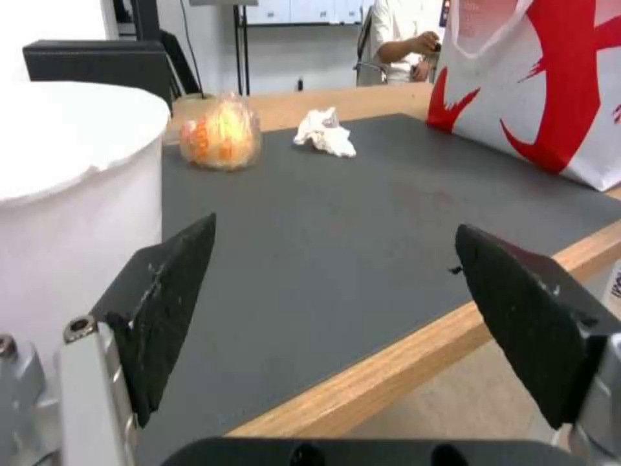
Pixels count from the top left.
- Depth of the surface at (308,22) from the viewer, in m? Digits only.
= 2.903
- What depth would a depth sensor at the camera report for the surface at (96,323), in m? Digits only.
= 0.075
- Given the surface at (552,114) and the surface at (373,111), return the one farther from the camera.
= surface at (373,111)
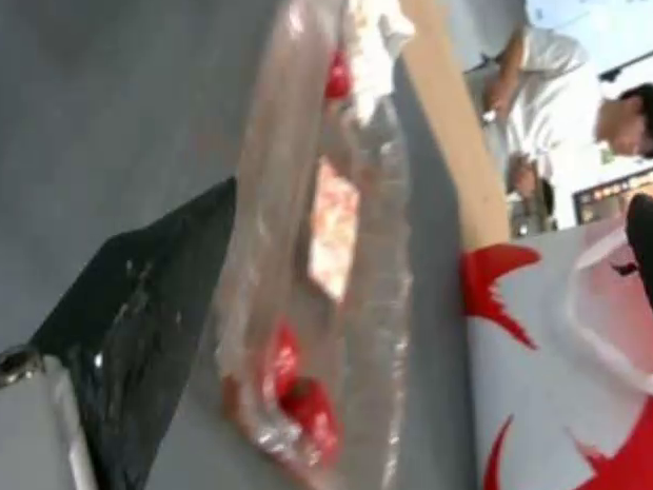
- Depth of the surface at (393,0) from the viewer, in m? Digits only.
= 0.352
- What depth would a depth sensor at the camera report for the surface at (55,261), in m? Digits only.
= 0.148
- Given the surface at (546,306) and the surface at (458,280), return the one farther from the camera.
= surface at (458,280)
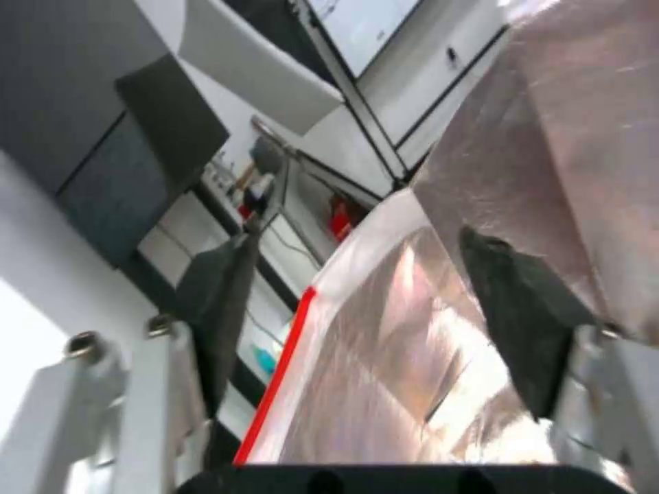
- Depth of the surface at (453,94) from the viewer, in m? Digits only.
= 2.765
- What depth would a depth sensor at the camera report for the surface at (140,326), in m? Digits only.
= 0.807
- Given the surface at (397,153) and the surface at (43,304), return the one farther from the camera.
= surface at (397,153)
